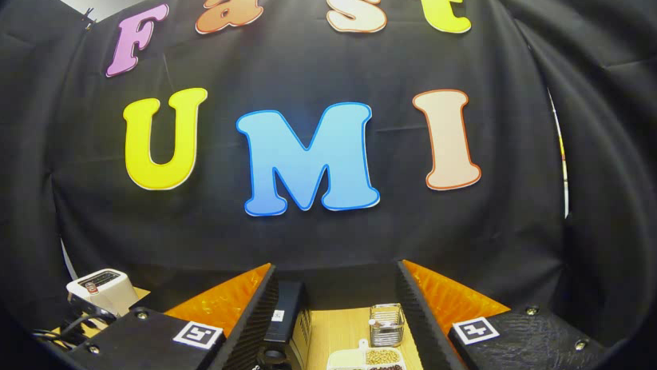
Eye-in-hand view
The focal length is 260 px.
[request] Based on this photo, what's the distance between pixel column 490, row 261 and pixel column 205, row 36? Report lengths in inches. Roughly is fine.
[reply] 47 inches
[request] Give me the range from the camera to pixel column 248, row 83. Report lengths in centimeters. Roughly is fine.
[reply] 60 centimeters
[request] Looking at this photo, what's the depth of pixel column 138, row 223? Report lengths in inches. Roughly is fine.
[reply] 25 inches
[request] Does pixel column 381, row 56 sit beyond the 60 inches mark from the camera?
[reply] no
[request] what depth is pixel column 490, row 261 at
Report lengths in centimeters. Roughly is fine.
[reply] 65 centimeters
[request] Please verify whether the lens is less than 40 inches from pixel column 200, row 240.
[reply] yes
